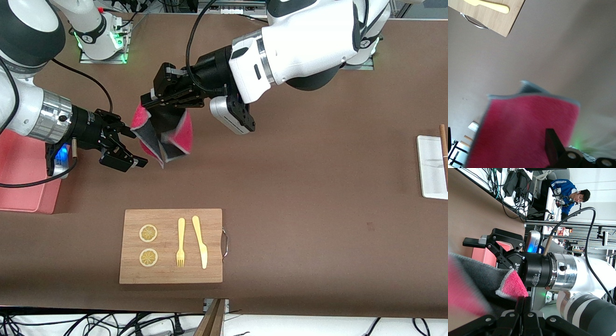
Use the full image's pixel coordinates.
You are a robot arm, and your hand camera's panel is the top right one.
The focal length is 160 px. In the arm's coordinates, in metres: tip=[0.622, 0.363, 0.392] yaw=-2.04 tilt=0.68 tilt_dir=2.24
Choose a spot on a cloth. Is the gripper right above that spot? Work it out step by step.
Cloth: pixel (525, 134)
Spot straight below the gripper: (499, 131)
Error right in the picture ≈ 0.026 m
Error up in the picture ≈ 0.001 m
Picture right, in the arm's axes = (cos(yaw), sin(yaw)) = (cos(-2.04), sin(-2.04)) = (-0.452, -0.892)
Picture up, in the arm's axes = (-sin(yaw), cos(yaw)) = (0.892, -0.452)
Move = error right × picture right + error up × picture up = 0.026 × (-0.452, -0.892) + 0.001 × (0.892, -0.452) = (-0.011, -0.024) m
Goal = tip + move = (0.622, 0.363) + (-0.011, -0.024) = (0.611, 0.339) m
Length of the move = √((-0.011)² + (-0.024)²) = 0.026 m
Lined up (within 0.02 m)? 0.026 ≥ 0.02, so no
